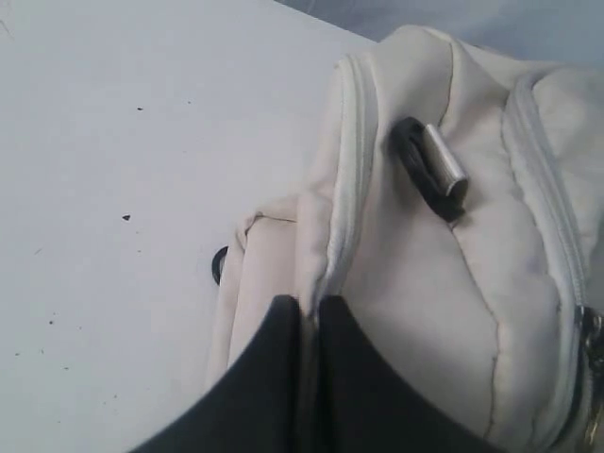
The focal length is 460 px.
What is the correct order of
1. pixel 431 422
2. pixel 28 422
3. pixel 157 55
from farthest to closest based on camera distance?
pixel 157 55 → pixel 28 422 → pixel 431 422

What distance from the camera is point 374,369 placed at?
0.08 metres

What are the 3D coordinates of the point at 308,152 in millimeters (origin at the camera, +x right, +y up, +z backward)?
(7, 47, -410)

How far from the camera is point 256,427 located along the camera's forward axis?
0.07 meters

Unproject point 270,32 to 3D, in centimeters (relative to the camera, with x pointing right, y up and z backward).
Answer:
(-3.1, 18.1, -48.7)

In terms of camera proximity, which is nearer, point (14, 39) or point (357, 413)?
point (357, 413)

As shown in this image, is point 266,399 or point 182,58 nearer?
point 266,399

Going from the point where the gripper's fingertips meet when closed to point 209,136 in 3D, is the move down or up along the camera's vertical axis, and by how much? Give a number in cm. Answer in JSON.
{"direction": "up", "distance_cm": 8.7}

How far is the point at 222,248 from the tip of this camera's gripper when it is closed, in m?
0.21

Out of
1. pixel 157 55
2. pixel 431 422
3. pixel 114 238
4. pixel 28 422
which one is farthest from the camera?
pixel 157 55

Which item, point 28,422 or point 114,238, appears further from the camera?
point 114,238

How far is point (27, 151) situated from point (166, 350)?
0.15 meters

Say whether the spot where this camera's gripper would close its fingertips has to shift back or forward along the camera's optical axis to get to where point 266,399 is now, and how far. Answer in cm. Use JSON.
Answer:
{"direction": "back", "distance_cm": 4.7}

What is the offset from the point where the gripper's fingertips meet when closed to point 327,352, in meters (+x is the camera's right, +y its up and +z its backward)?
(0.003, 0.004, 0.031)

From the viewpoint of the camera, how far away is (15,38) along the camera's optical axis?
1.107ft

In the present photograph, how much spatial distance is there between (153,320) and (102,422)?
58 mm

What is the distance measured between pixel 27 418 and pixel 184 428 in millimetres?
209

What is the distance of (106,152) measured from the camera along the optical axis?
0.32 meters

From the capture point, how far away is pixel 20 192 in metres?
0.28

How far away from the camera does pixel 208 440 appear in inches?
2.41

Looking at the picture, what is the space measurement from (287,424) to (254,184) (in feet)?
0.99

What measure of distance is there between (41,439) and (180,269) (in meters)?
0.11

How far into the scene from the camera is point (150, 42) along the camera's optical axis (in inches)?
15.65

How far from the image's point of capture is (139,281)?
28.3 cm

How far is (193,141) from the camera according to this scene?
36.1 centimetres

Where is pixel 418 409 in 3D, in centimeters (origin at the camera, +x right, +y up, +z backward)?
(1.8, -3.0, -6.9)

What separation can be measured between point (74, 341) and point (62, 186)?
9.9 cm
